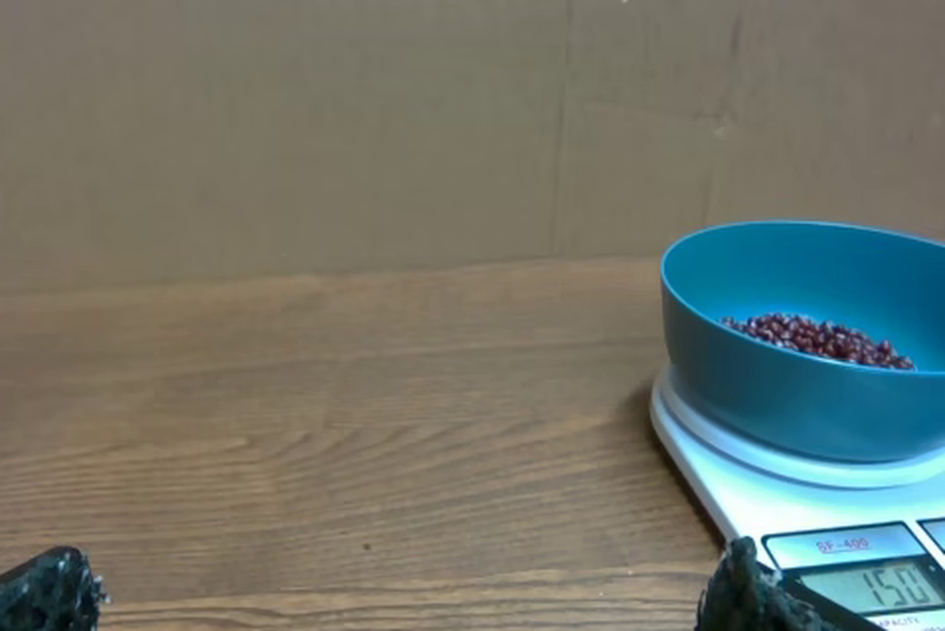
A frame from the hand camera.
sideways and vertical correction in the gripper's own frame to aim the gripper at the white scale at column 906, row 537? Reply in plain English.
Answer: To center the white scale at column 906, row 537 on the tool axis, the gripper moves 21.9 cm to the right and 12.2 cm down.
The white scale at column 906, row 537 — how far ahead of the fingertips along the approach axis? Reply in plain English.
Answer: Moving straight along its axis, the tool tip reaches the level of the white scale at column 906, row 537 after 14.7 cm.
